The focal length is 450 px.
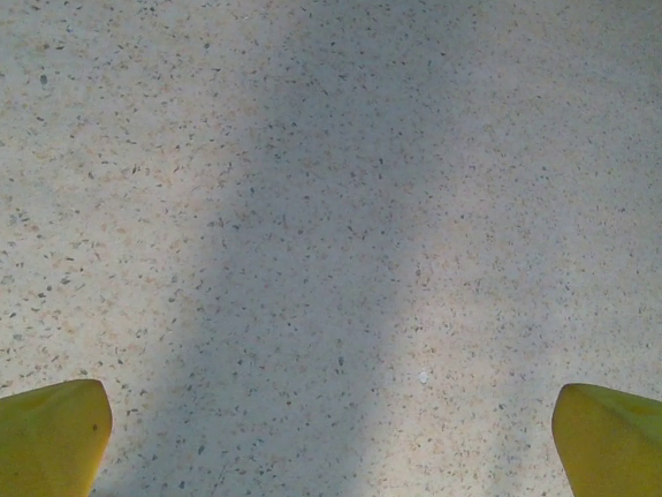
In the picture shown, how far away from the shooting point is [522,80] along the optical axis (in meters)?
0.404

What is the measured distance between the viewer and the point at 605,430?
0.077m

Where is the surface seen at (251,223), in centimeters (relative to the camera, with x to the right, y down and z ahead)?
(-4.9, -1.6, 27.3)

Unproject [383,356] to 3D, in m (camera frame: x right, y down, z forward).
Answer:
(0.035, 0.071, 0.297)

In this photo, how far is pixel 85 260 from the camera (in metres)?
0.231

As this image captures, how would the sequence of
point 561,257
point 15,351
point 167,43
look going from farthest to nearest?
point 561,257 > point 167,43 > point 15,351

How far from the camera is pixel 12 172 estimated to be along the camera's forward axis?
0.223m

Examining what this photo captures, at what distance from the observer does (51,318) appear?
220 mm

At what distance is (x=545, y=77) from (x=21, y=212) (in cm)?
43.2

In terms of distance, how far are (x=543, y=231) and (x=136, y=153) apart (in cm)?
32.2

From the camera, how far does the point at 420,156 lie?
33.8 centimetres

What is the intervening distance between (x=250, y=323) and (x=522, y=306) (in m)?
0.221

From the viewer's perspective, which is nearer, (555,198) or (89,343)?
(89,343)

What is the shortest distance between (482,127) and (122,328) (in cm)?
30.8

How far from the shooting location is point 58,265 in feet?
0.739

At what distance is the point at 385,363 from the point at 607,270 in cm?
25.1

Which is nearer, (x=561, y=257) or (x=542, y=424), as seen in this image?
(x=542, y=424)

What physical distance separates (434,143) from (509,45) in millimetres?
144

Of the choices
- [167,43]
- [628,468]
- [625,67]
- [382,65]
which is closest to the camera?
[628,468]

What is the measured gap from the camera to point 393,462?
288 millimetres

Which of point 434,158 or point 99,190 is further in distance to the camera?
point 434,158

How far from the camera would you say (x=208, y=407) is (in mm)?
246

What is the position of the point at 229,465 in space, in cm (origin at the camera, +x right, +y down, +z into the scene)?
(-5.6, 11.9, 24.5)
